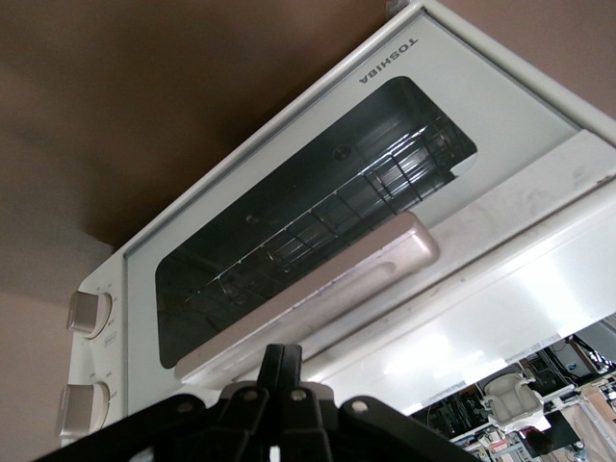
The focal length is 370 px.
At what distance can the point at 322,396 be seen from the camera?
4.96 inches

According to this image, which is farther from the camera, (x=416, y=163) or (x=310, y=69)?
(x=310, y=69)

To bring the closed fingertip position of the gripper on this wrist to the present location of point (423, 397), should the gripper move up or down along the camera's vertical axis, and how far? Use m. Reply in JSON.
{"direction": "down", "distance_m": 0.071}

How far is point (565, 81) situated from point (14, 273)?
57.6cm

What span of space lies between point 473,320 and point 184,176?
0.255 metres

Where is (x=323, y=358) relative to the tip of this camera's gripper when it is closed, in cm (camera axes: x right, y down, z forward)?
(1.5, 0.6, 1.7)

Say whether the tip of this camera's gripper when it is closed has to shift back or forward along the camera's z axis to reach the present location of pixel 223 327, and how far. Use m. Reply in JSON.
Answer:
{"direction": "forward", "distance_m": 0.094}

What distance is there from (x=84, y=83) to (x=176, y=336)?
178 mm

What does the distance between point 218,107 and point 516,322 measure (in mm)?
250

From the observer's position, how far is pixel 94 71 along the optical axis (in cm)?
23.9

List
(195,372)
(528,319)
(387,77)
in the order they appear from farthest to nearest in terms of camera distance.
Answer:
1. (387,77)
2. (528,319)
3. (195,372)

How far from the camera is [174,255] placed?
0.933ft

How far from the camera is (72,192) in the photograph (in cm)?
29.8

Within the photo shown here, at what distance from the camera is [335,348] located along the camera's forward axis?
6.70 inches

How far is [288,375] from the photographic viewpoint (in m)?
0.122

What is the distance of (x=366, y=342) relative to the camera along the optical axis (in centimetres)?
16.7

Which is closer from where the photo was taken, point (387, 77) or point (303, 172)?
point (387, 77)

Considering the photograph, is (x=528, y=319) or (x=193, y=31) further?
(x=193, y=31)

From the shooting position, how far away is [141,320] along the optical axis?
0.871 ft

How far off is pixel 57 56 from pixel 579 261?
307 millimetres

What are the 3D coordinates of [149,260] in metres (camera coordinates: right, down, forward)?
(-0.130, 0.023, 0.294)

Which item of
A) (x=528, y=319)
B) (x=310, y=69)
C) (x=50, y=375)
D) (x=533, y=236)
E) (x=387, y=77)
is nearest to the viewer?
(x=533, y=236)

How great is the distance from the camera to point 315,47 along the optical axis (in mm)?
276

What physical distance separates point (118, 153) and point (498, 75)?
26.5cm

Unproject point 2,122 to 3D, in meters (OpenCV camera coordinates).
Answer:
(-0.205, -0.072, 0.243)

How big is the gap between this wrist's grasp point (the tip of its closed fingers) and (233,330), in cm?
3.3

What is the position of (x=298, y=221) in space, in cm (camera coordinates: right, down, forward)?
(-1.0, -0.7, 26.3)
